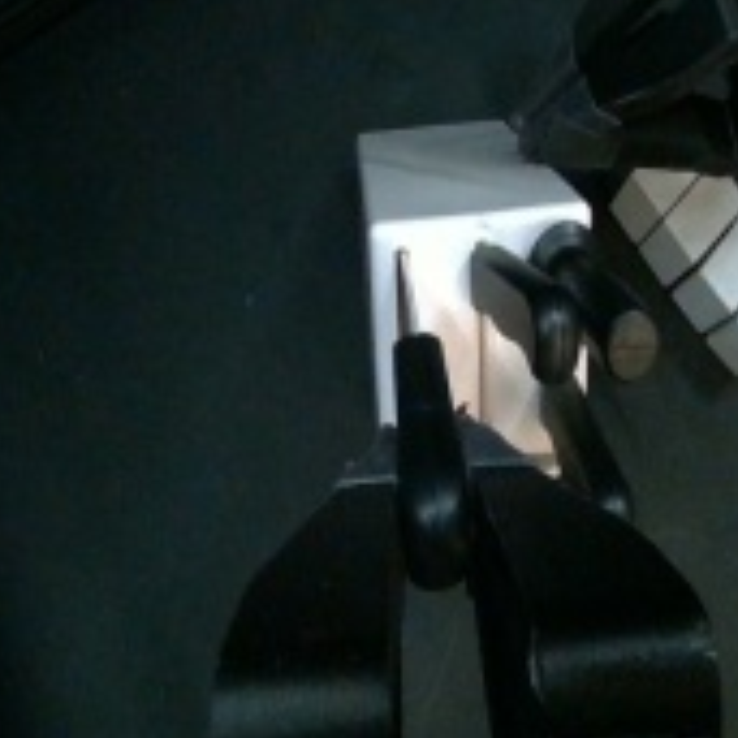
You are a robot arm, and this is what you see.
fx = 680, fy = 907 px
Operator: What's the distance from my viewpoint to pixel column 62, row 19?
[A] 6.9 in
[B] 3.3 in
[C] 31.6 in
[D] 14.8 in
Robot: D
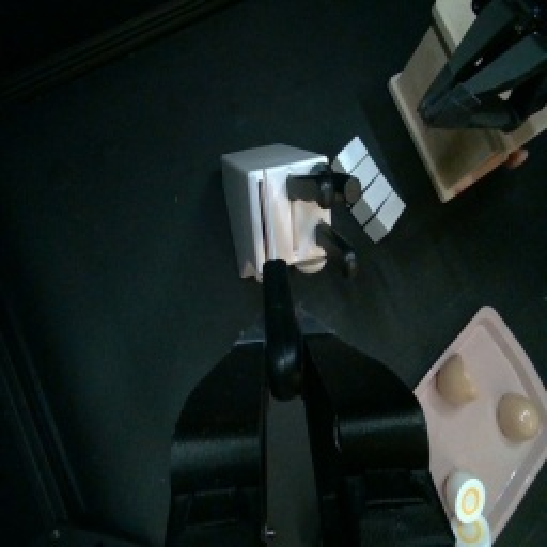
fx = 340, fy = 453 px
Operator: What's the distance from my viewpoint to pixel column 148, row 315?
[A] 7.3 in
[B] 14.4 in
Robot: B
